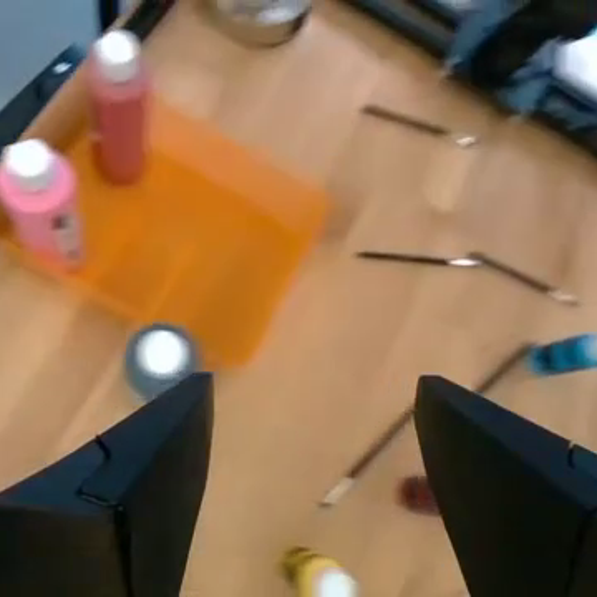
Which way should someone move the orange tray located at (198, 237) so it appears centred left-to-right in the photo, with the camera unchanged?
right

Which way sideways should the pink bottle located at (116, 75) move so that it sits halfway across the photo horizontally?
right

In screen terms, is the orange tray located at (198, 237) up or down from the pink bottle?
down

